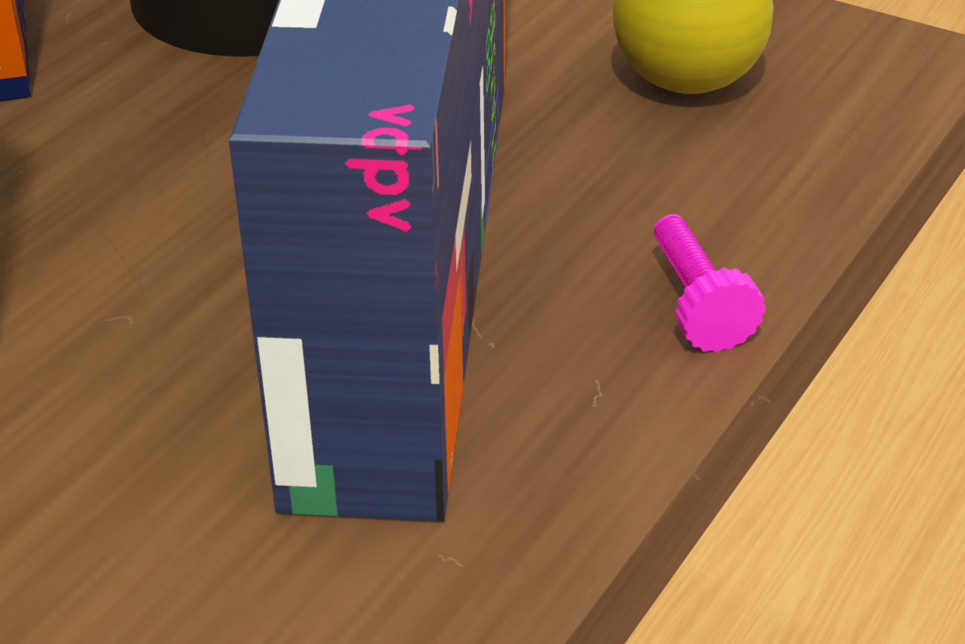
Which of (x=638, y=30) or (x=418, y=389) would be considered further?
(x=638, y=30)

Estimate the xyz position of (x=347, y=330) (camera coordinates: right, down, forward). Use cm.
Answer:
(-2.5, 0.2, 31.6)

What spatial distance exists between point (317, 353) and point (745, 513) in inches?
40.61

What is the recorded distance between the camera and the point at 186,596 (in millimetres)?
332

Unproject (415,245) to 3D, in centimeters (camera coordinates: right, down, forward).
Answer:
(-1.2, -1.3, 30.2)

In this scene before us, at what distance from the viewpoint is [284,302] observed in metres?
0.313

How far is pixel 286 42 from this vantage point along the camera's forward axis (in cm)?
31.5

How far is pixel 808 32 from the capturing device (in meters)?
0.497

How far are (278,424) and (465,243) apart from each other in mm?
62

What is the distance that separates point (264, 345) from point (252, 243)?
0.024 meters

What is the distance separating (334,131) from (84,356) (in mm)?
123

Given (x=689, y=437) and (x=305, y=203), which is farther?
(x=689, y=437)

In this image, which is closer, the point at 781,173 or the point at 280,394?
the point at 280,394

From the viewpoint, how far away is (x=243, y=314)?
39.9cm

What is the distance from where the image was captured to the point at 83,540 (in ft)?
1.127

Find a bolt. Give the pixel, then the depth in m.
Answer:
(709, 292), 0.374 m

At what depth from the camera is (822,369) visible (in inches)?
56.83

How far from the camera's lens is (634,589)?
350 millimetres
